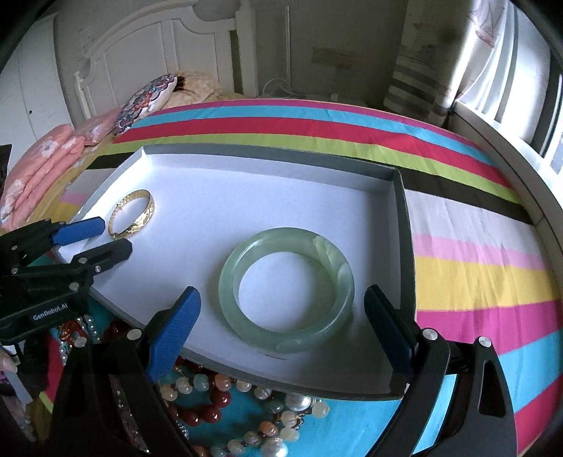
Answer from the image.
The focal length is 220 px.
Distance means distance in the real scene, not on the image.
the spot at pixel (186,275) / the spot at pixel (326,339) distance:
10.0 cm
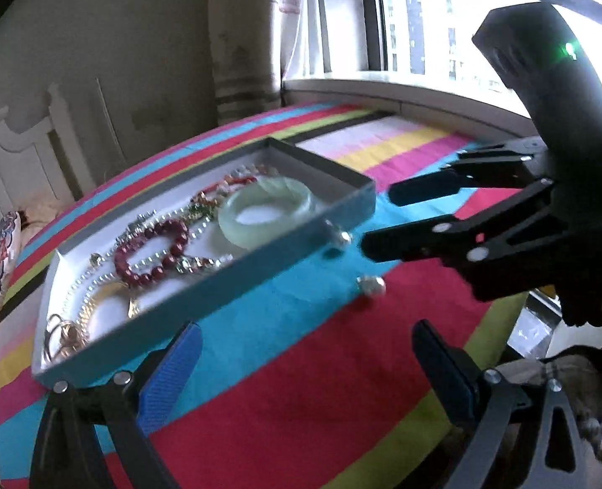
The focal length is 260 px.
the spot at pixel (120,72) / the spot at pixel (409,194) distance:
116.2 cm
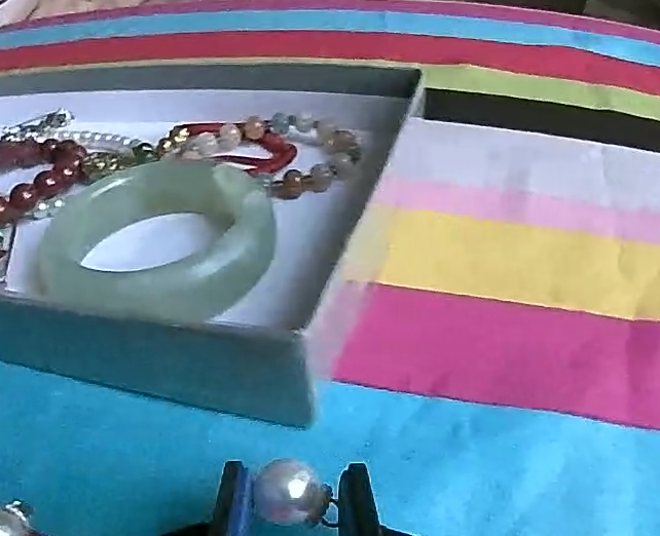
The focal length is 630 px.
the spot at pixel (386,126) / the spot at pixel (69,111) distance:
17.2 cm
